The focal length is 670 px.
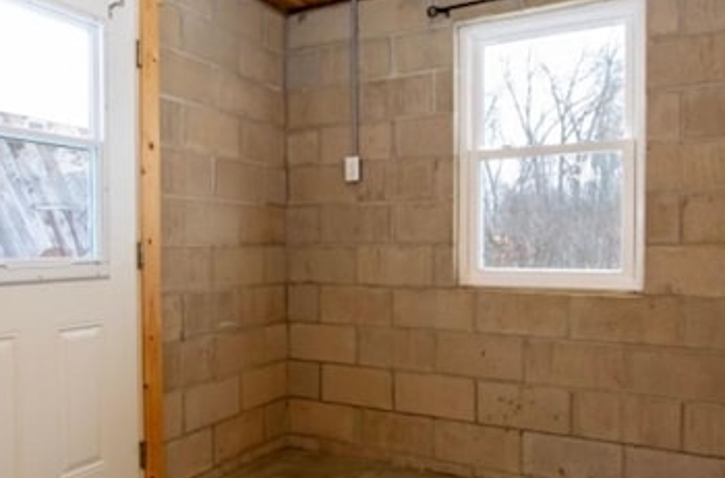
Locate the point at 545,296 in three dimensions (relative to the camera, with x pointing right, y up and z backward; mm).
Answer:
(807, -259, -3020)

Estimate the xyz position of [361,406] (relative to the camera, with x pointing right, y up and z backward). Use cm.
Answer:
(-1, -87, -343)

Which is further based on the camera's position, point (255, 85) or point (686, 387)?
point (255, 85)

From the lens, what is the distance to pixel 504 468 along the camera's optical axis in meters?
3.11

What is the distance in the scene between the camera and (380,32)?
3379 mm

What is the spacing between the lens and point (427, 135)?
3.26m

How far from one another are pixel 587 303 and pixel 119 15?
7.46ft

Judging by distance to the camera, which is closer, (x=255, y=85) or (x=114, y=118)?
(x=114, y=118)

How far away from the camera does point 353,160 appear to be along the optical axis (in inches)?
134

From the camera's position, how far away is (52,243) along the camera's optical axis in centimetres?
233

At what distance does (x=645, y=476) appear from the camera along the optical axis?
2.84 metres

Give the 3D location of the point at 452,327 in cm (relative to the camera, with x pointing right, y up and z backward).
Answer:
(42, -43, -322)

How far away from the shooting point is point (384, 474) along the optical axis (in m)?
3.24

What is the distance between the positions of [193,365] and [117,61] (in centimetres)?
135

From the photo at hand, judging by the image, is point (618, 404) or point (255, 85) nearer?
point (618, 404)

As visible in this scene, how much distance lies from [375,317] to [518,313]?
72 cm

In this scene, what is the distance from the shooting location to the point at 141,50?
268cm

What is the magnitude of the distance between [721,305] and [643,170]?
0.61 m

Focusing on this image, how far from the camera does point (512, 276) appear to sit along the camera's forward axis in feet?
10.2

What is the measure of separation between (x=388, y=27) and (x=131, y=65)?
133 cm

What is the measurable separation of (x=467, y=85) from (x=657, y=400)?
1.62m
